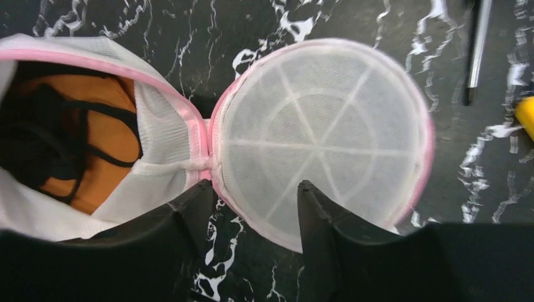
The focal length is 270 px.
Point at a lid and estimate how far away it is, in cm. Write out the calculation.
Location: (321, 121)
Edge pixels: (215, 168), (428, 115)
Size in pixels = √((428 − 215)² + (168 − 115)²) = 219 px
Real size ≈ 16.1 cm
Depth = focal length × real size / size in pixels = 270 × 16.1 / 219 = 19.8 cm
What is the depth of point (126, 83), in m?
0.171
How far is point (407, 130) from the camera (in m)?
0.198
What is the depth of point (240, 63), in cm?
23.1
